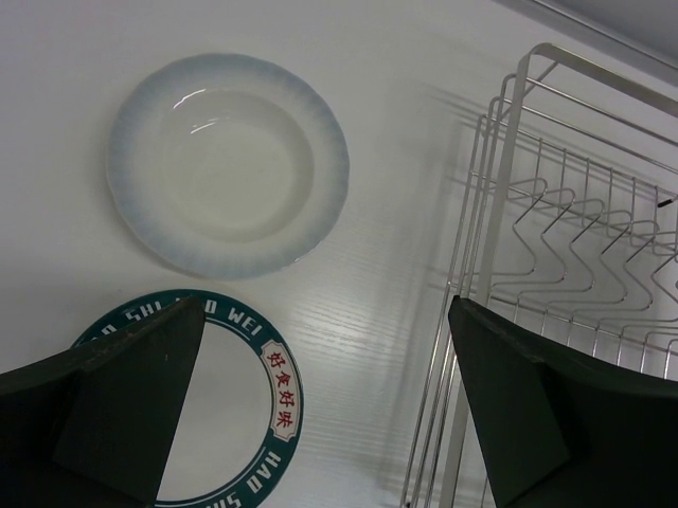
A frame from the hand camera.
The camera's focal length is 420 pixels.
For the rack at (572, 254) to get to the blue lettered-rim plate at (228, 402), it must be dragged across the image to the left.
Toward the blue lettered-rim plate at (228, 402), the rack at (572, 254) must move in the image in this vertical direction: down.
